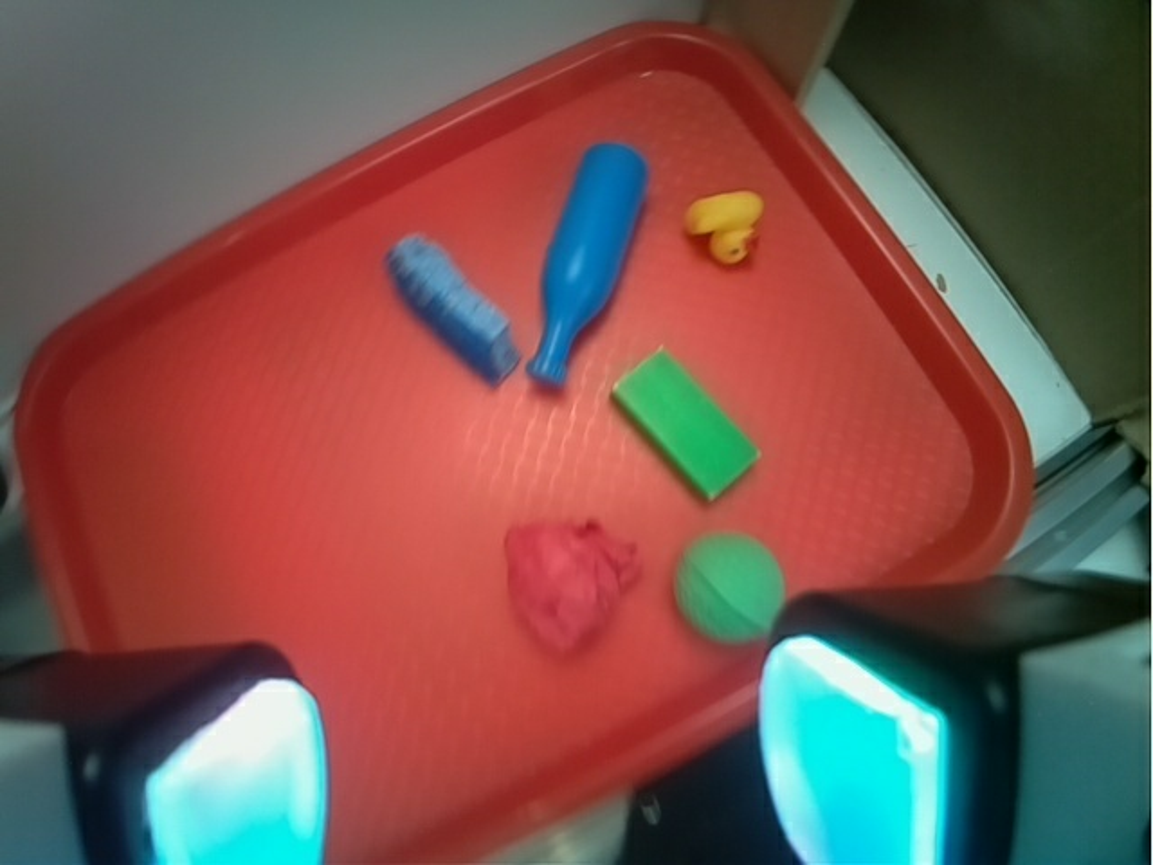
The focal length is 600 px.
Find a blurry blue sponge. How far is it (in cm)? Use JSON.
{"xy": [449, 309], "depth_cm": 26.7}
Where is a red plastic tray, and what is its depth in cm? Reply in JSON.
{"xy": [901, 343], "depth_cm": 26.9}
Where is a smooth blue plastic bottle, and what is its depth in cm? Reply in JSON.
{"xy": [586, 251], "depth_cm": 26.3}
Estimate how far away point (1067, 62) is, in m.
0.201
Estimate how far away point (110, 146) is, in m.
0.234
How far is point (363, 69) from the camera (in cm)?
26.3
